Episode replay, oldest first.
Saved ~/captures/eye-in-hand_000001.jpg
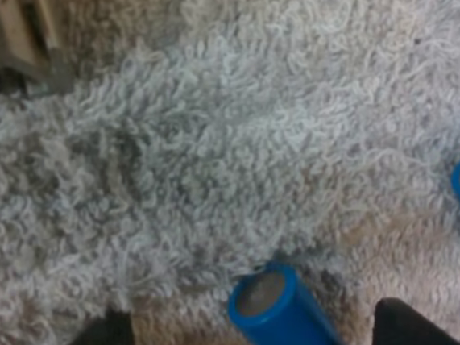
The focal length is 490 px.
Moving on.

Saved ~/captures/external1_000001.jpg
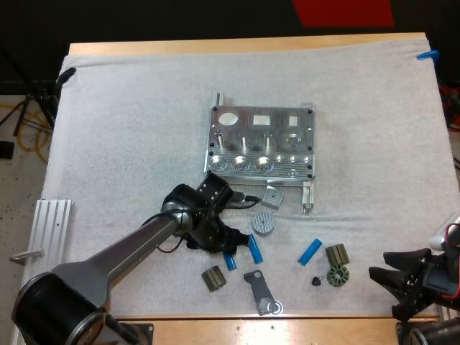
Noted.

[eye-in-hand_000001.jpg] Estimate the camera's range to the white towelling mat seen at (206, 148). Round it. I'd say 10 cm.
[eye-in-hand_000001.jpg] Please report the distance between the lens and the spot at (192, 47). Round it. The camera is 10 cm from the spot at (192, 47).
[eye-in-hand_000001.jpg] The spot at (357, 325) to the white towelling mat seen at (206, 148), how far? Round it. Close to 7 cm.
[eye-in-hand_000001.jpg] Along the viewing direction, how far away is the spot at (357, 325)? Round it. Estimated at 13 cm.
